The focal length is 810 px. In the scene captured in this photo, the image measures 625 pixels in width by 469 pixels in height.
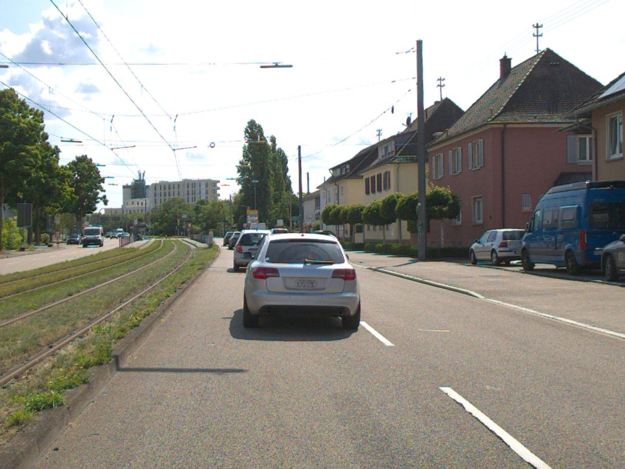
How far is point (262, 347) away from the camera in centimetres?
1068

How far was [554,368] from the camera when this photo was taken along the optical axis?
30.7 feet

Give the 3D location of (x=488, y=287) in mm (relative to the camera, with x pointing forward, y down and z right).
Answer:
(21178, 1314, 4564)

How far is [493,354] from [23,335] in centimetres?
650

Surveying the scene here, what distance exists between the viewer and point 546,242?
27.9m

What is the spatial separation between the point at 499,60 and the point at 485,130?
10.1 metres

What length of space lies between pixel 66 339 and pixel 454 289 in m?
12.6

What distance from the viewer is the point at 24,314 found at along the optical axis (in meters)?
14.7

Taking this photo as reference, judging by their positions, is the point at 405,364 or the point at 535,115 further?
the point at 535,115

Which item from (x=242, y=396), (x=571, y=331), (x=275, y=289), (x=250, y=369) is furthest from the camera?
(x=571, y=331)

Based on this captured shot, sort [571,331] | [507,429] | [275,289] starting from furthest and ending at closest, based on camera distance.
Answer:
[571,331] > [275,289] > [507,429]

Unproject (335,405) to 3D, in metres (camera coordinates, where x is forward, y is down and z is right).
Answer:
(7.17, 1.44, 0.21)

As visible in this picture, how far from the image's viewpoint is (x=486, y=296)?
770 inches

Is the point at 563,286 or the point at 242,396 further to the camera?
the point at 563,286

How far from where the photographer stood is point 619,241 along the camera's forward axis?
22.5 meters

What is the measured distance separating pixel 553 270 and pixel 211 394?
2144 centimetres

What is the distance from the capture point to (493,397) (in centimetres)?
765

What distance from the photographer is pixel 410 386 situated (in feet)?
26.6

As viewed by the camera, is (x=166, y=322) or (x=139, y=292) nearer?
(x=166, y=322)

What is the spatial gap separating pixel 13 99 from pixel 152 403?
5798 centimetres

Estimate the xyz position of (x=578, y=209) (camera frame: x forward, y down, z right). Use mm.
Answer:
(25361, -727, 8211)

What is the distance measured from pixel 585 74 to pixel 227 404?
4211cm

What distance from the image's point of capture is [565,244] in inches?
1045
